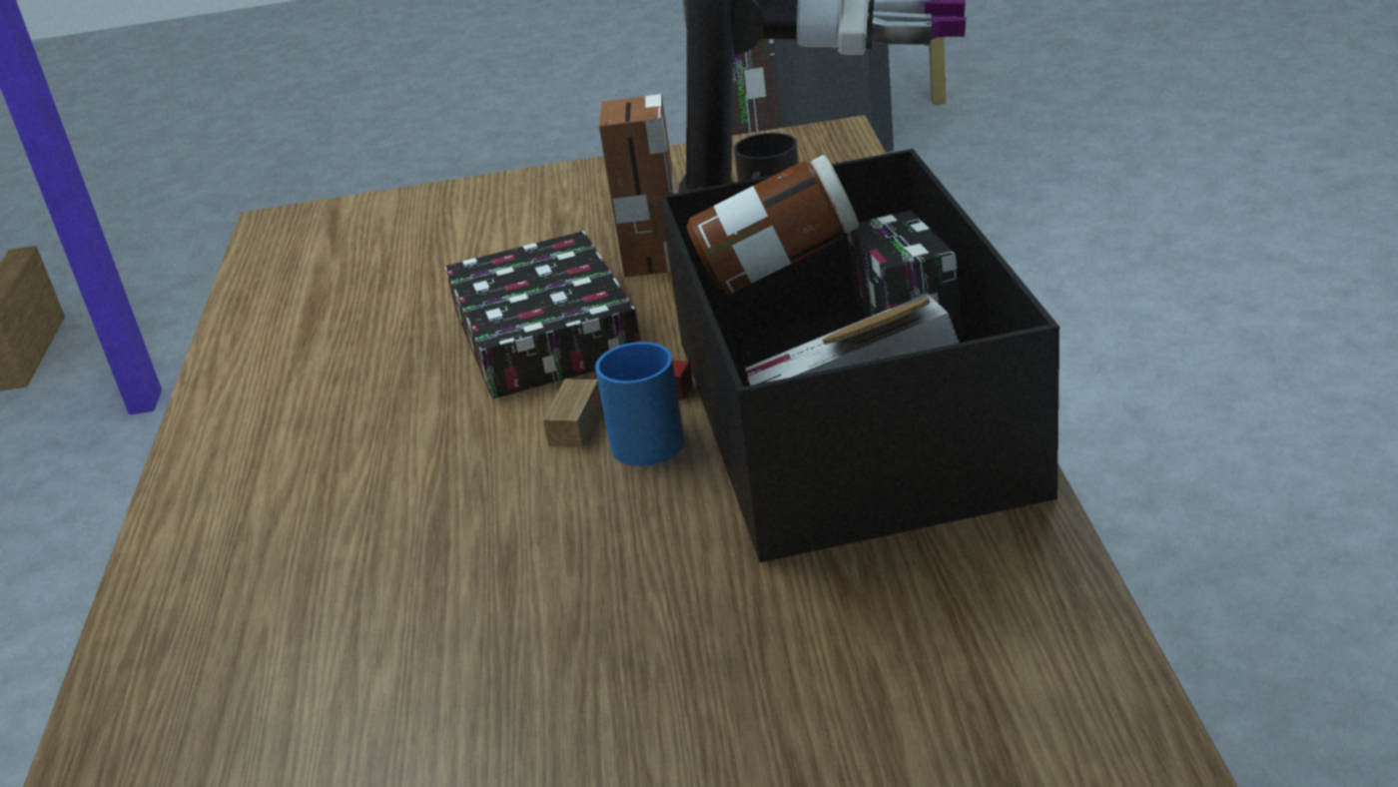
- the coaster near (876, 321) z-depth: 1.21 metres
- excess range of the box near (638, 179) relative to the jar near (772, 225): 0.28 metres
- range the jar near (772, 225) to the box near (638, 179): 0.32 metres
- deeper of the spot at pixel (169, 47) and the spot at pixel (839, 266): the spot at pixel (169, 47)
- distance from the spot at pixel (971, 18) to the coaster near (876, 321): 3.68 metres
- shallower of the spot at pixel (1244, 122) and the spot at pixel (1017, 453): the spot at pixel (1017, 453)
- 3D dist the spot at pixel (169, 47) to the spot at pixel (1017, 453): 4.94 metres
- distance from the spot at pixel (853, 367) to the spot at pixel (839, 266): 0.40 metres
